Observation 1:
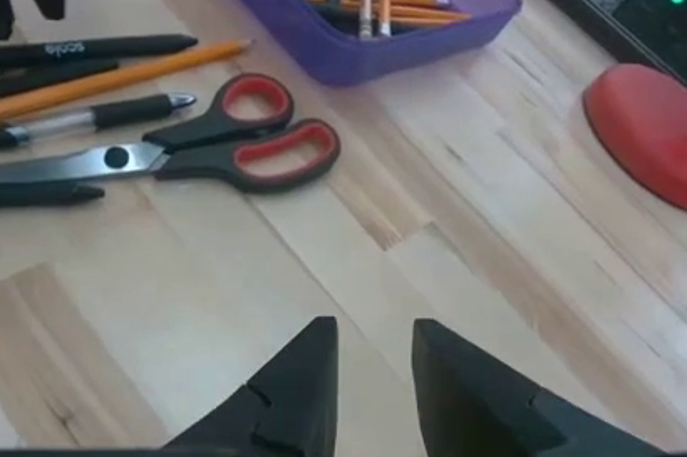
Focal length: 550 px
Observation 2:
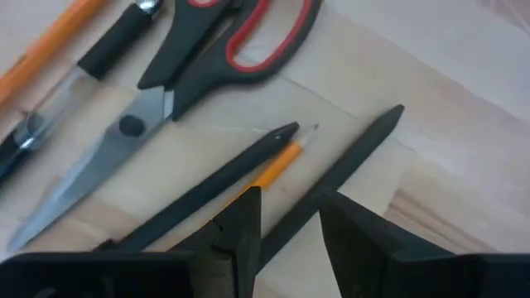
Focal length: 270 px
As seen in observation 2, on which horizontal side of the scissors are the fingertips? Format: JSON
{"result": "right"}
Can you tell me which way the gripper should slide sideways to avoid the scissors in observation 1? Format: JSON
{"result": "right"}
